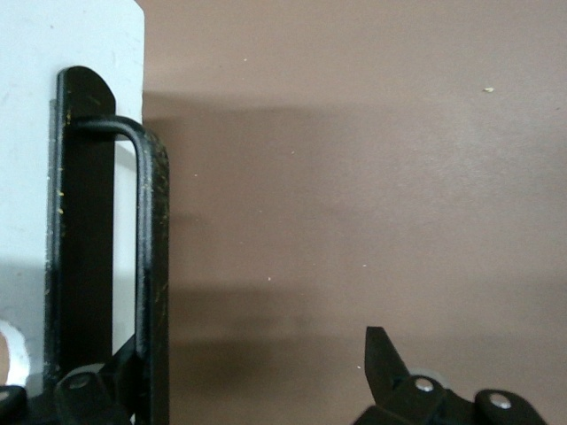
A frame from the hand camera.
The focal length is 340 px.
How far does the camera sit from the spot at [402, 142]? I need it in m. Answer in JSON.
=> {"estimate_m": 0.262}
Distance of the spot at [56, 69] from the lens? I need it in m. Answer in JSON.
=> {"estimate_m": 0.138}
Depth to the spot at [151, 243], please. I need it in m. Answer in JSON.
=> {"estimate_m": 0.126}
What is the depth value of the spot at [326, 206]? I need it in m. Answer in JSON.
=> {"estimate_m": 0.268}
What's the range from the camera to the spot at [92, 133]? I need it in m. Answer in JSON.
=> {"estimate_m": 0.139}
Can you tell me which is farther away, the spot at [127, 312] or the spot at [155, 295]? Answer in JSON.
=> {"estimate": "spot at [127, 312]"}
What's the distance between the spot at [56, 69] and the spot at [402, 142]? I need it in m. Answer in JSON.
=> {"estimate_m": 0.220}
